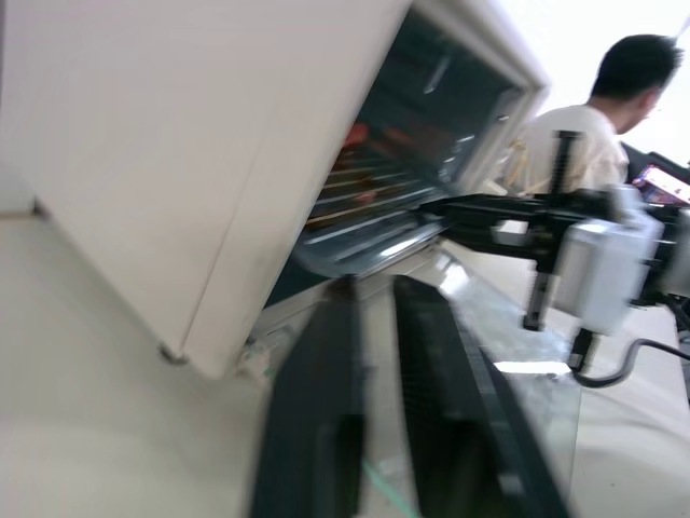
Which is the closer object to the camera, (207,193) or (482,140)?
(207,193)

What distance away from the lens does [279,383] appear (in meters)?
0.069

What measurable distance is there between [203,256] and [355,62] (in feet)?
0.277

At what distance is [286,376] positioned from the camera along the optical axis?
0.228 ft

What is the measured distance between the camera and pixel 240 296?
0.145 meters

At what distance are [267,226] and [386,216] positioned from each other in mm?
151

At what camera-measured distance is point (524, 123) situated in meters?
0.351

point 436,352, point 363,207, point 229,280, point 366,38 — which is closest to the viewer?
point 436,352

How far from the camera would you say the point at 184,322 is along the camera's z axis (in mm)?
164

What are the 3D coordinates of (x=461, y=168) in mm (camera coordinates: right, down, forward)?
(106, -83, 384)

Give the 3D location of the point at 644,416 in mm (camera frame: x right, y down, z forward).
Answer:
(248, 129, 347)

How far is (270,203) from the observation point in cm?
13.0

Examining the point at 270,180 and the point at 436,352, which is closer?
the point at 436,352

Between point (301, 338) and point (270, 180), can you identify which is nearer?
point (301, 338)

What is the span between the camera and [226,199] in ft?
0.454

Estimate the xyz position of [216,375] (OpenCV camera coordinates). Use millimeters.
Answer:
(-49, 44, 162)

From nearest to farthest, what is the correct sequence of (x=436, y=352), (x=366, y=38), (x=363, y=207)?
(x=436, y=352)
(x=366, y=38)
(x=363, y=207)

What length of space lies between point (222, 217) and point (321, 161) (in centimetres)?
4.4

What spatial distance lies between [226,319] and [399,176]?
24.4 centimetres

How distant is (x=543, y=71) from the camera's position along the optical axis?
0.982 ft

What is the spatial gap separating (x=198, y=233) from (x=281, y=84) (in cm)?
6.0

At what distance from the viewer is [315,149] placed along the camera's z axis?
4.60 inches

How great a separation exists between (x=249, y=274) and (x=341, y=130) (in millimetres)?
57
